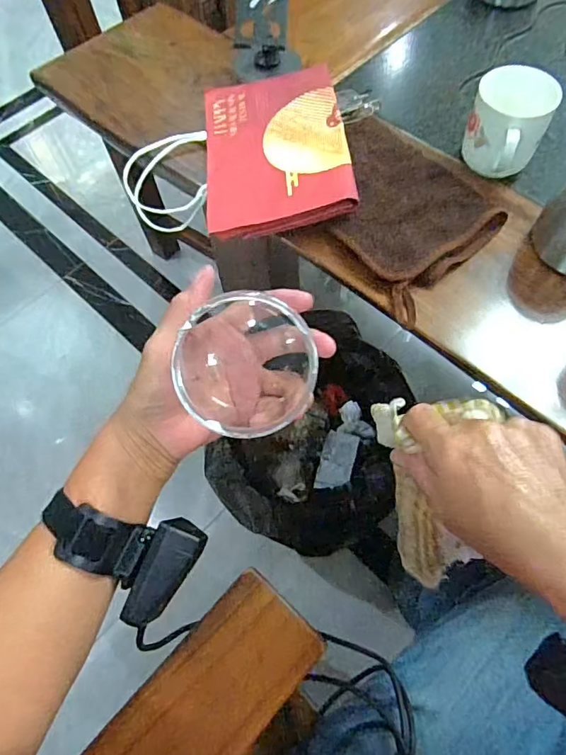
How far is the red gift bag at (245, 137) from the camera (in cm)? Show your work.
Edge pixels: (124, 187), (346, 138)
Actual size ≈ 24.5 cm
Apparent size = √((346 − 124)² + (187 − 138)²) = 227 px
Focal length ≈ 490 px
Distance = focal length × actual size ÷ apparent size = 490 × 24.5 ÷ 227 = 52.9 cm
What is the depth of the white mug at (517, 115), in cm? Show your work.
Edge pixels: (535, 67), (479, 175)
Actual size ≈ 12.0 cm
Apparent size = √((535 − 479)² + (175 − 67)²) = 122 px
Distance = focal length × actual size ÷ apparent size = 490 × 12.0 ÷ 122 = 48.2 cm
